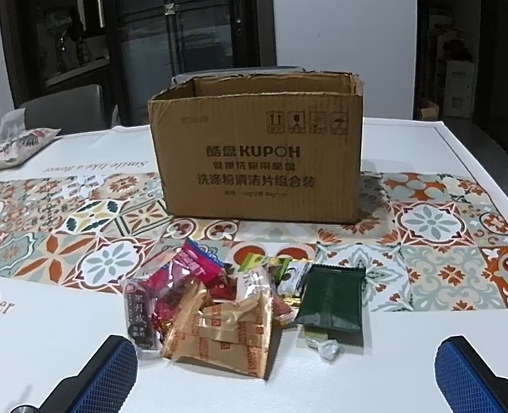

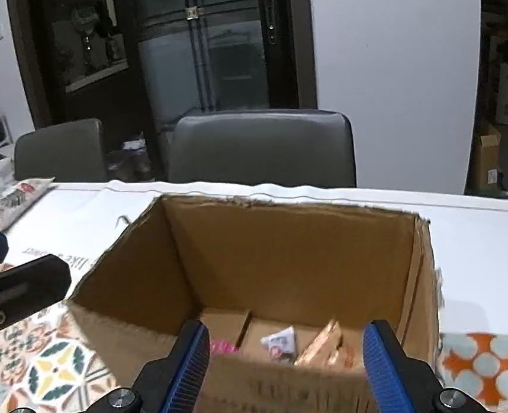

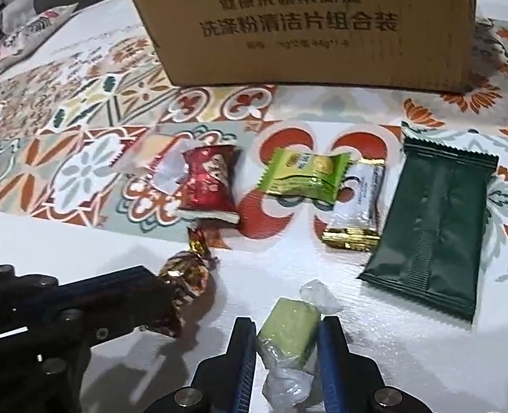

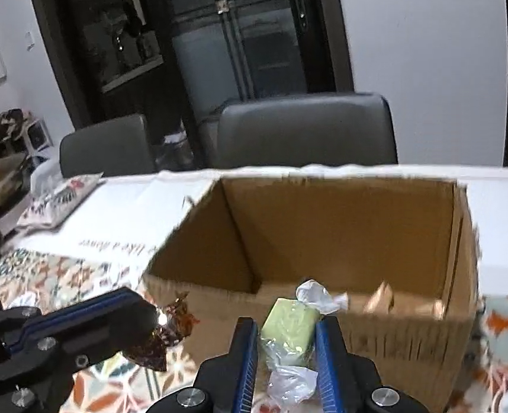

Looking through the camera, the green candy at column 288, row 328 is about twelve centimetres away.
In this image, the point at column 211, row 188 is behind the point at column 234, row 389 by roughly twenty-seven centimetres.
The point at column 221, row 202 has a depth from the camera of thirty-seven centimetres.
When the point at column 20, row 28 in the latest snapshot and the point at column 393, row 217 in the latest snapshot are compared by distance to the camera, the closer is the point at column 393, row 217 in the latest snapshot.
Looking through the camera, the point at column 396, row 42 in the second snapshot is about one hundred ten centimetres away.
